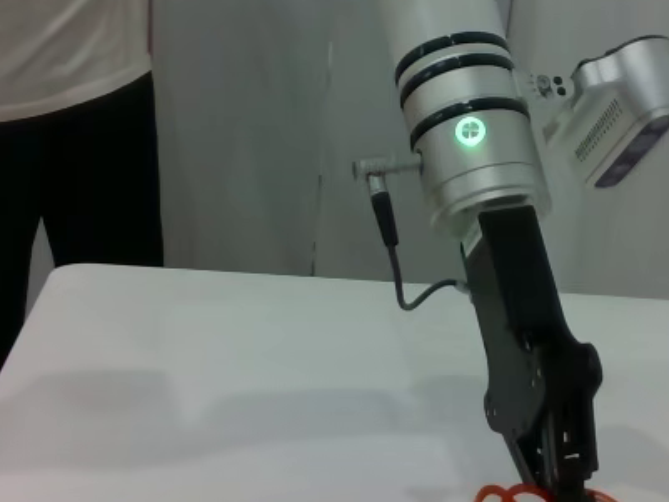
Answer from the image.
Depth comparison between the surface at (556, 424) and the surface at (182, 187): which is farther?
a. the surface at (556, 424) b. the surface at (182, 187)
b
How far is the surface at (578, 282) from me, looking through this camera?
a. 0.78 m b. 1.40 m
b
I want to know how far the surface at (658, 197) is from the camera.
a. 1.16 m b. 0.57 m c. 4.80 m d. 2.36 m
a
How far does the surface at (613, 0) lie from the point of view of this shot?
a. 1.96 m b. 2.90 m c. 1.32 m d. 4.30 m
c
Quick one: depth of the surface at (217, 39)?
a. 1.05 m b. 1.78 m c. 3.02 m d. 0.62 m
b
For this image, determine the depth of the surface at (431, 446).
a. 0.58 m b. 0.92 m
a
